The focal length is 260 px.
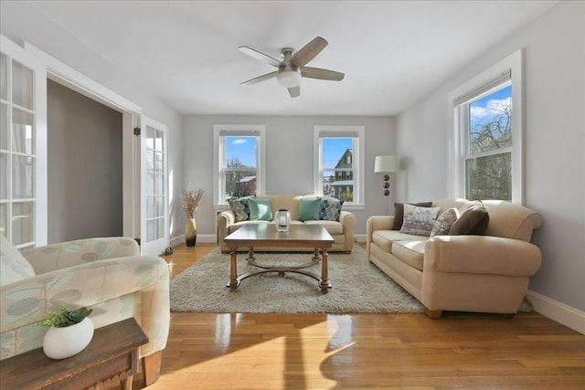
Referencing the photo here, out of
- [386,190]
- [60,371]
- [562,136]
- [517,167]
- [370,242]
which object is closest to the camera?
[60,371]

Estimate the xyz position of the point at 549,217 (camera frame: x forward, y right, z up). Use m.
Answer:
(2.01, 2.02, -0.18)

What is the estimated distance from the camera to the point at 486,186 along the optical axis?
281cm

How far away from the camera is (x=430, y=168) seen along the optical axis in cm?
380

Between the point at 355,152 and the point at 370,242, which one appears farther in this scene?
the point at 355,152

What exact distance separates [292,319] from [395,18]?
8.34 ft

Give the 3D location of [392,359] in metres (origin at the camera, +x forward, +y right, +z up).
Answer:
(1.50, 0.58, -0.96)

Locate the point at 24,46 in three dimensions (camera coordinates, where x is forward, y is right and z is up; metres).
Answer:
(1.89, -1.98, 1.10)

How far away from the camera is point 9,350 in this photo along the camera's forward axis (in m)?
0.90

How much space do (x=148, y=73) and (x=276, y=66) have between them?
1.76m

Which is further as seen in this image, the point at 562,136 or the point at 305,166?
the point at 305,166

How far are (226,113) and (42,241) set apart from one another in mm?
3425

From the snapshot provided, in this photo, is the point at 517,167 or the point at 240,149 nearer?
the point at 517,167

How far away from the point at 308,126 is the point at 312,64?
6.65ft

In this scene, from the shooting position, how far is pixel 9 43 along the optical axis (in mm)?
1707

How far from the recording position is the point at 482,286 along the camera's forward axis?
1901 millimetres

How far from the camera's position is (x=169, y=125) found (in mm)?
4363

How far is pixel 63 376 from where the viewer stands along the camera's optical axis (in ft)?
2.71

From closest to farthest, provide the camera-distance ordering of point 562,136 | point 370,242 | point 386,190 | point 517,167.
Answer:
point 562,136 < point 517,167 < point 370,242 < point 386,190

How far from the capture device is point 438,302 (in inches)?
76.1

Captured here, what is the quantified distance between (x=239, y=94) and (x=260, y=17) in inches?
70.1

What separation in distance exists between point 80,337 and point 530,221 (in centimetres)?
282

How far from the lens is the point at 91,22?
2.18 m
